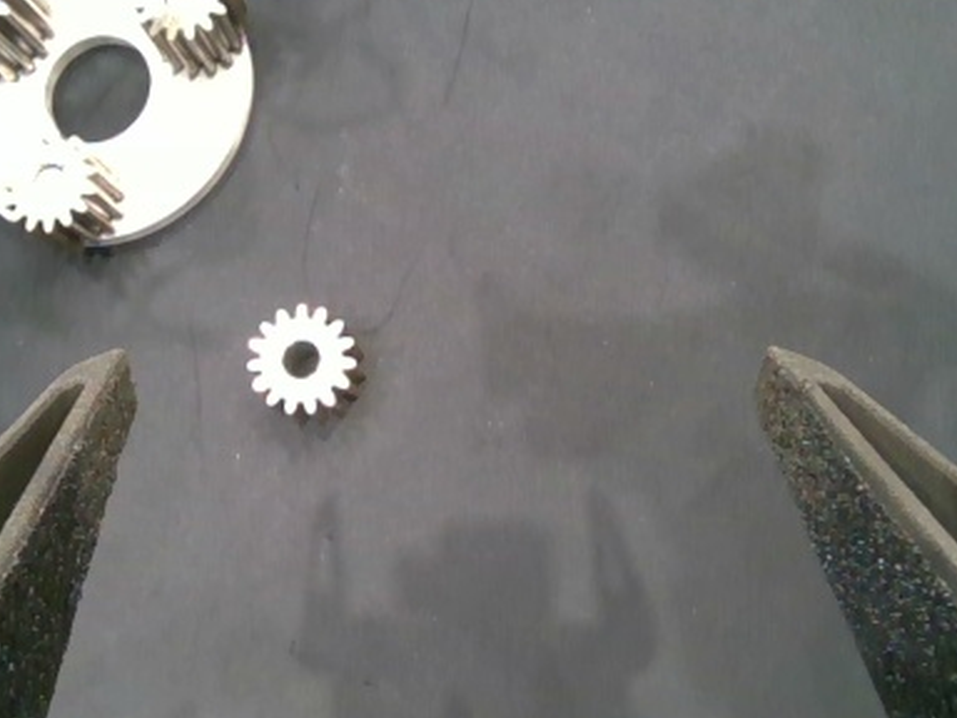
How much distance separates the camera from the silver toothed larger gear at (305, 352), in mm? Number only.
311
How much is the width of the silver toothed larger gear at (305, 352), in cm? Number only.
3.9
